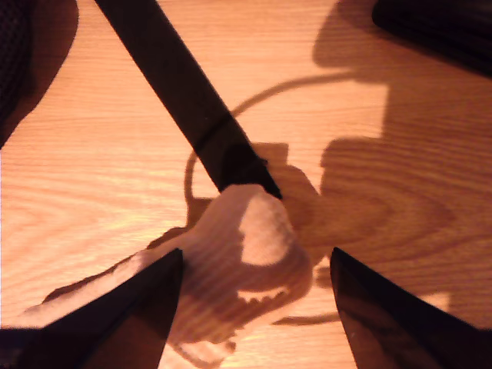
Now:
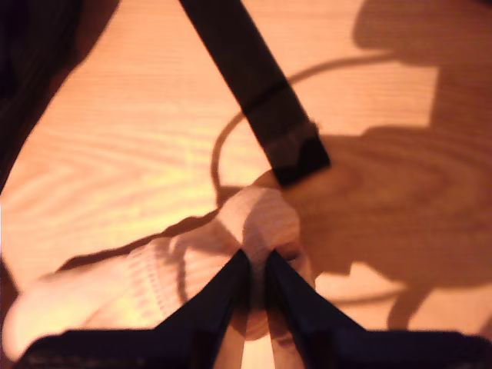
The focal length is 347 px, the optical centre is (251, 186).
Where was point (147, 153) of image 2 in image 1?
[102, 196]
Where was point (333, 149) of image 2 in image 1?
[282, 184]
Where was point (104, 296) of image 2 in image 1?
hidden
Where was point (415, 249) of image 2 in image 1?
hidden
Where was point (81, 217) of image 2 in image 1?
[34, 266]
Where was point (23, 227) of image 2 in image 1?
out of view
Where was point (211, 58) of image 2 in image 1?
[163, 102]
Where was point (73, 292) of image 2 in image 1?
hidden
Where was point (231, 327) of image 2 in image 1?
on the gripper
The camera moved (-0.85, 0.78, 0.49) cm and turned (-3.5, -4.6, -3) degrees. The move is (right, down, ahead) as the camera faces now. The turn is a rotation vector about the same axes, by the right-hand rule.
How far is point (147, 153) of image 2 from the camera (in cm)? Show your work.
In image 1: (102, 196)
Lens distortion: small
Corrected for the turn = (102, 196) rotated by (3.5, 4.6, 3) degrees = (134, 168)
Disparity in y = 168 - 153 = 15 px
Pixels from centre = 168 - 186 = -18 px
Depth = (focal length * move down - pixels from centre * move ahead) / disparity = (347 * 0.78 - (-18) * 0.49) / 15 = (270.66 - (-8.82)) / 15 = 279.48 / 15 = 18.6 cm
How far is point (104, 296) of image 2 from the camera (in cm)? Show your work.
In image 1: hidden, so can't triangulate
Depth by eye ≈ 16.5 cm
